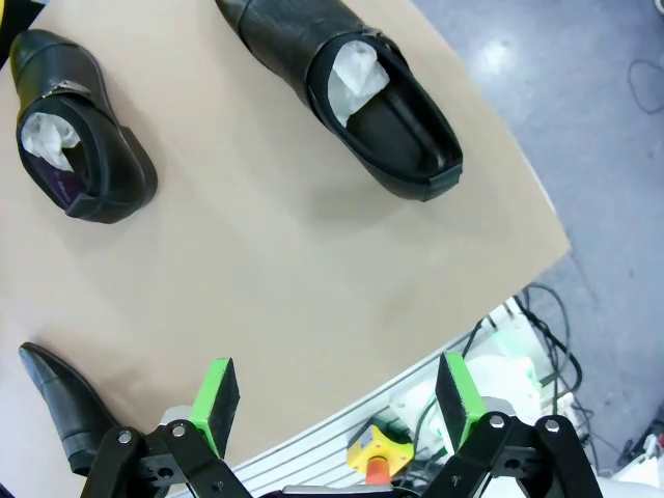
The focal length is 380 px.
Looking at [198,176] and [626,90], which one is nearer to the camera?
[198,176]

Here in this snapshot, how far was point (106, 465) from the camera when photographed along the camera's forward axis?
72 mm

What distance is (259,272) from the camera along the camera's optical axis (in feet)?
1.166

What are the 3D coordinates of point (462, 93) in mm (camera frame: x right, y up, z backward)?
(118, 146, -305)

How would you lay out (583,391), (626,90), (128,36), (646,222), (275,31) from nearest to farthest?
(275,31), (128,36), (626,90), (646,222), (583,391)

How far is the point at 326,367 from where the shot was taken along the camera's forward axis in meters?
0.381

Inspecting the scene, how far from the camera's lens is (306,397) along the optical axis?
39.3 cm

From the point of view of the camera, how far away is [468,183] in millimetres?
327

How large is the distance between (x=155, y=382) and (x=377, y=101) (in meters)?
0.382

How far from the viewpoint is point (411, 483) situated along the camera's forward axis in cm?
57.6

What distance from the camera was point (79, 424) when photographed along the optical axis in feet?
1.159

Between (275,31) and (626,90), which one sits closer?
(275,31)

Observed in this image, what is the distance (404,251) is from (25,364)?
0.501m

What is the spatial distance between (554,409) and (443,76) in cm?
46.3

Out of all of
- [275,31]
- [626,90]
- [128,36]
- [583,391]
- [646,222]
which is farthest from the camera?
[583,391]

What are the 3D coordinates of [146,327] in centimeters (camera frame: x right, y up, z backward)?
(-20.1, -7.8, -37.7)

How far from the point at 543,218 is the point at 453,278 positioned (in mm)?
110

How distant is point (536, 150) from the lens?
114.6 cm

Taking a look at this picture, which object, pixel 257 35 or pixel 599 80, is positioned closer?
pixel 257 35

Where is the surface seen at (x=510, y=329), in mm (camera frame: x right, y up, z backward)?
(262, -106, -503)

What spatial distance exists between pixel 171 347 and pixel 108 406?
160 mm

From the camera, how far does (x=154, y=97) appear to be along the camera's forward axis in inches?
12.27

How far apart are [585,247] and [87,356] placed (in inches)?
60.37
